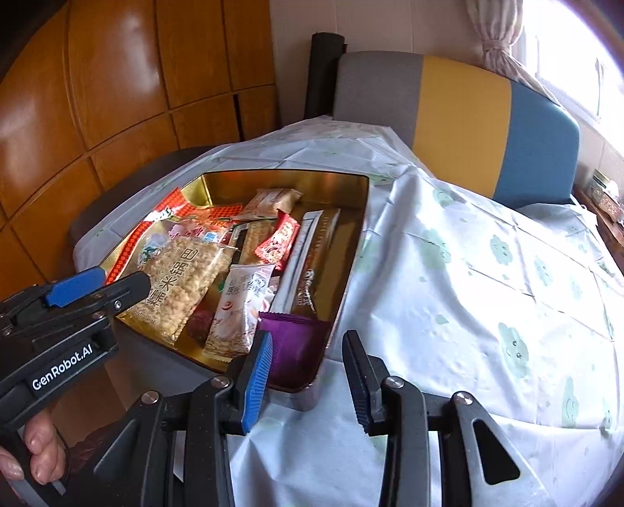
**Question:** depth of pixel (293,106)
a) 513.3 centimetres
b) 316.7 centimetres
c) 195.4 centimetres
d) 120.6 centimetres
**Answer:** d

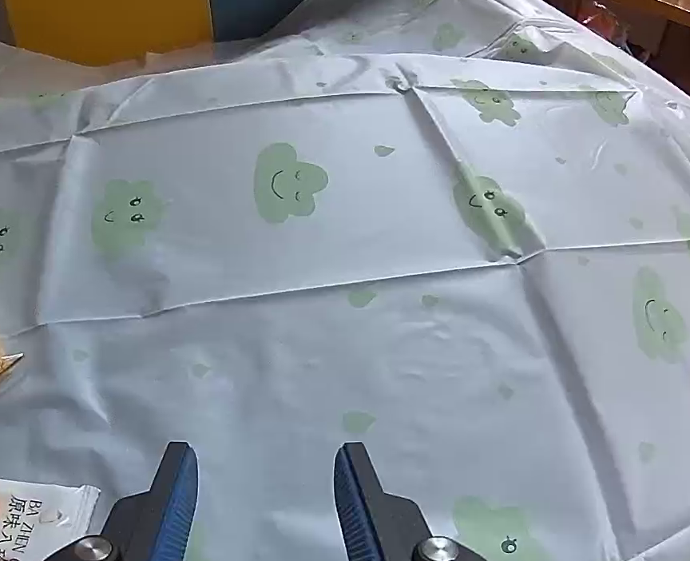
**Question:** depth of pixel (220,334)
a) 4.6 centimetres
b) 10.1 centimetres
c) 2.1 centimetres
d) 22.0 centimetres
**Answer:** d

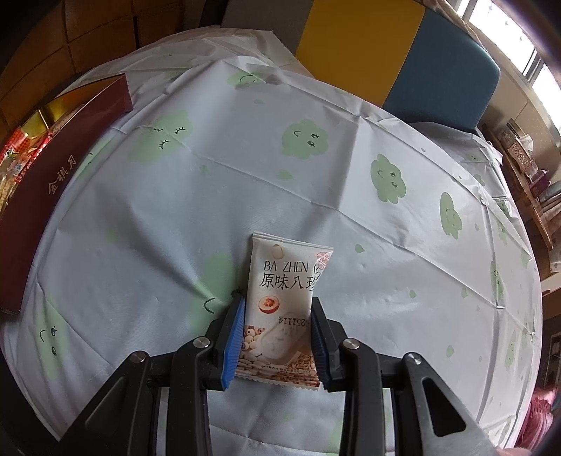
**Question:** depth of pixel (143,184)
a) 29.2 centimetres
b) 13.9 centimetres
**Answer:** b

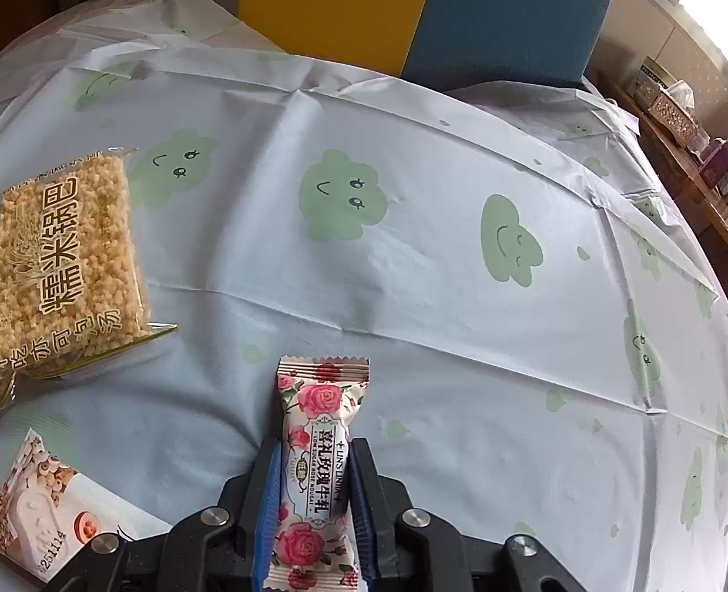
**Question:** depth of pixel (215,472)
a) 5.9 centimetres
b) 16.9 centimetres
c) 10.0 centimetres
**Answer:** c

